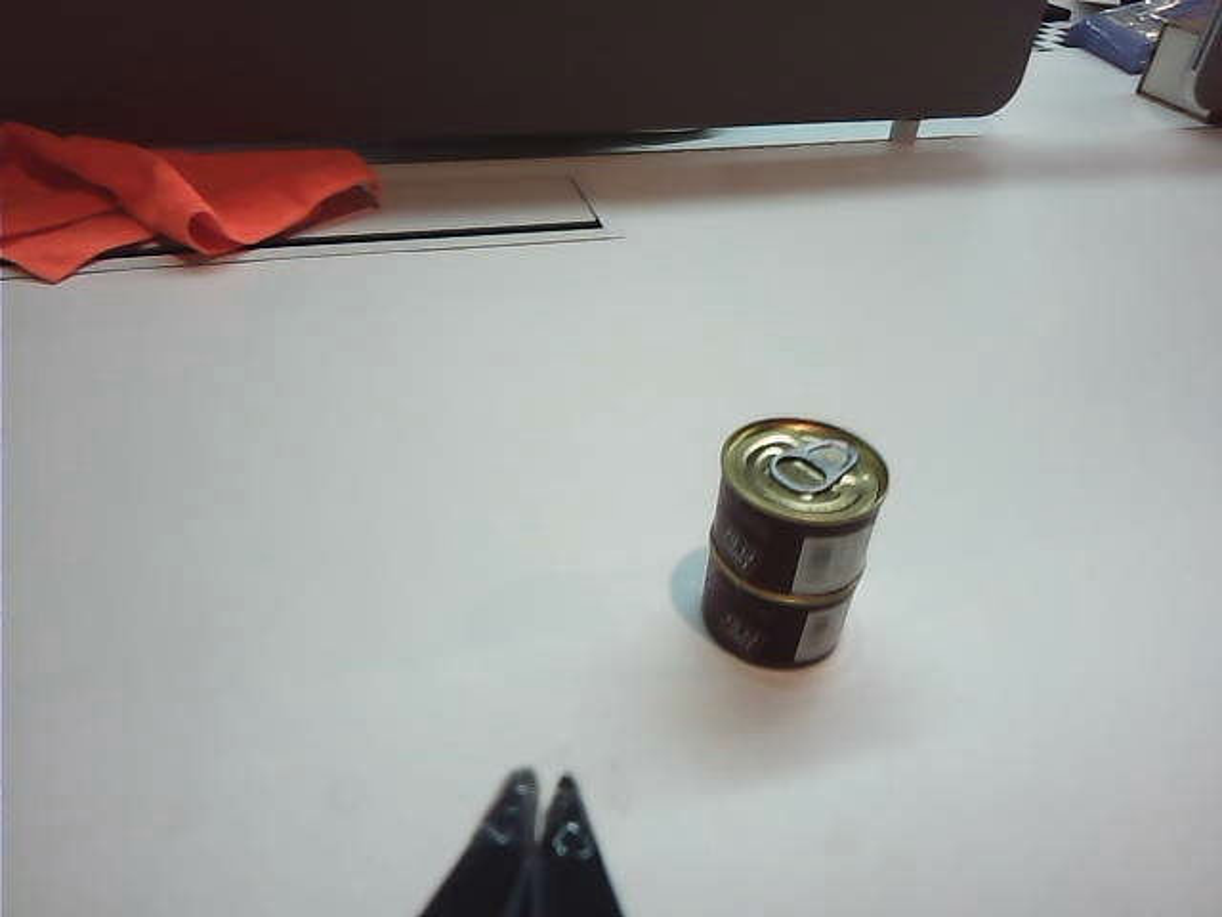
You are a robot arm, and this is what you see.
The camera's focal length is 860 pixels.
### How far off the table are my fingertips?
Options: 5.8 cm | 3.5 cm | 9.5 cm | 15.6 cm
15.6 cm

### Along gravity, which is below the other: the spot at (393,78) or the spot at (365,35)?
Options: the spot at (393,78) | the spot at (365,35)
the spot at (393,78)

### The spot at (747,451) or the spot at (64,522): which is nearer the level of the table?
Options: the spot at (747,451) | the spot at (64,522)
the spot at (64,522)

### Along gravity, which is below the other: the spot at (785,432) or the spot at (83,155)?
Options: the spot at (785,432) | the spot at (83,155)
the spot at (83,155)

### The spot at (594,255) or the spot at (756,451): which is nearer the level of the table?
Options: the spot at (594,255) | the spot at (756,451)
the spot at (594,255)

